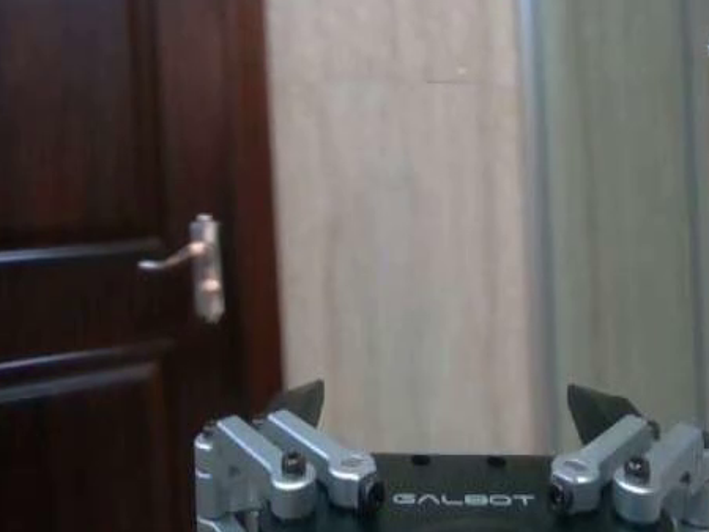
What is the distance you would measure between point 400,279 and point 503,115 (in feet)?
1.080

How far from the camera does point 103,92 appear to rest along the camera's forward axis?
941 mm

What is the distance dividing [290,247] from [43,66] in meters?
0.471

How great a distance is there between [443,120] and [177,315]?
0.562 m

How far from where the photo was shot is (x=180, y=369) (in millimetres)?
982

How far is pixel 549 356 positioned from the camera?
39.04 inches

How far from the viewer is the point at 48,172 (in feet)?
3.050

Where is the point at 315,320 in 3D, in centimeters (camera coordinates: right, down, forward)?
(-6.5, 7.1, 93.3)

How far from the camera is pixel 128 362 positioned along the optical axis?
3.160 ft

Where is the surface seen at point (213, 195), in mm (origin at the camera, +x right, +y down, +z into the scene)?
(-255, -98, 981)

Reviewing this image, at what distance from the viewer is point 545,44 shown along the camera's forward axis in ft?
3.228

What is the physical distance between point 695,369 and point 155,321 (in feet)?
2.896

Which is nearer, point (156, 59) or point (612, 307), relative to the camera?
point (612, 307)

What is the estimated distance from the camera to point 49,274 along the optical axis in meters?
0.933

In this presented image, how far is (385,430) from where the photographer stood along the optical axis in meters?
0.965

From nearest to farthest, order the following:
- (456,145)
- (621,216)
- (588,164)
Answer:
(621,216), (588,164), (456,145)

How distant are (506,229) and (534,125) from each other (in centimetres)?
16.8

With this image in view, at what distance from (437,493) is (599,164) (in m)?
0.866

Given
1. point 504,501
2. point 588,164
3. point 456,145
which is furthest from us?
point 456,145

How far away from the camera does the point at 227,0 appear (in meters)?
0.883

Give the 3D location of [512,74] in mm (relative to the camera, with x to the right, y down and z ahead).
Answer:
(325, -295, 1004)

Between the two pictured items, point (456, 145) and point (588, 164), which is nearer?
point (588, 164)

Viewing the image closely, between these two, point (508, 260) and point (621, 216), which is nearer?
point (621, 216)
